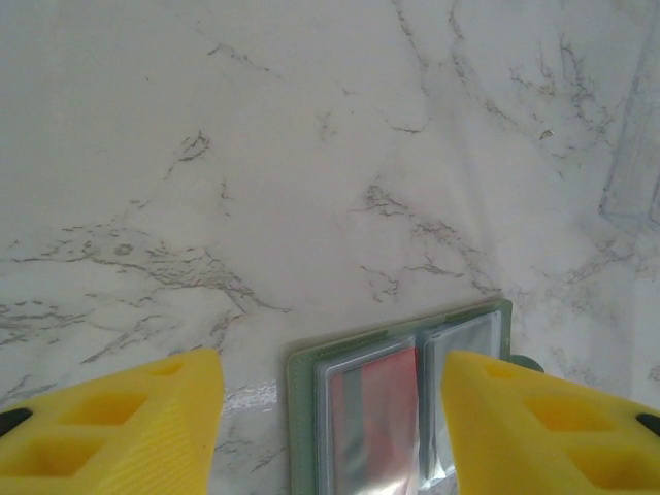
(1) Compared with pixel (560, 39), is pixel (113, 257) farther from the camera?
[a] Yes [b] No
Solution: [b] No
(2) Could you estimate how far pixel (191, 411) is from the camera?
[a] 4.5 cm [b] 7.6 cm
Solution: [b] 7.6 cm
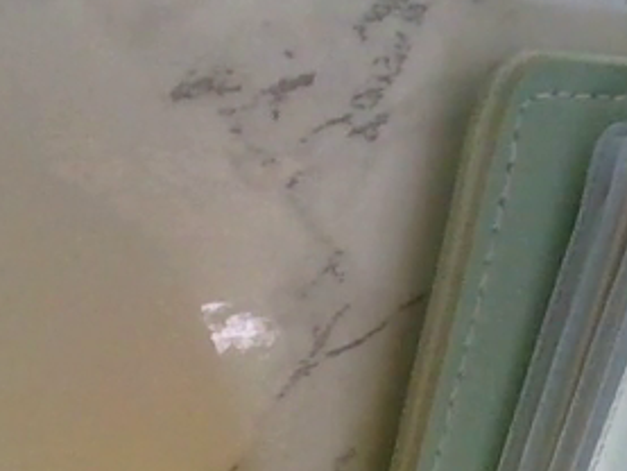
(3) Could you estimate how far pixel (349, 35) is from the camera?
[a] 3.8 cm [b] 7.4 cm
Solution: [b] 7.4 cm
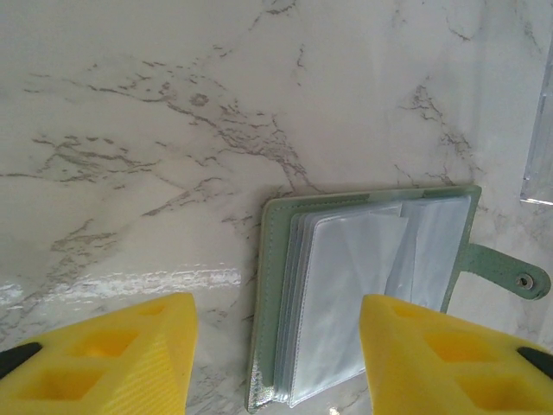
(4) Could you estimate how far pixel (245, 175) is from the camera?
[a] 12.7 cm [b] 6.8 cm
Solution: [a] 12.7 cm
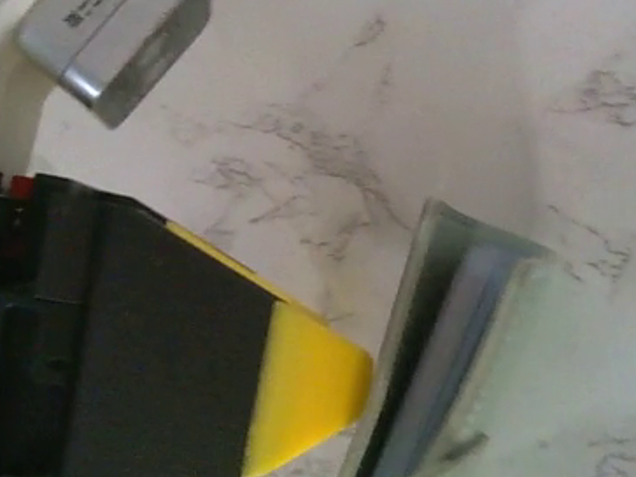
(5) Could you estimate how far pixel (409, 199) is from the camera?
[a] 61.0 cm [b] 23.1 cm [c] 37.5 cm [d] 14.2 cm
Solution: [b] 23.1 cm
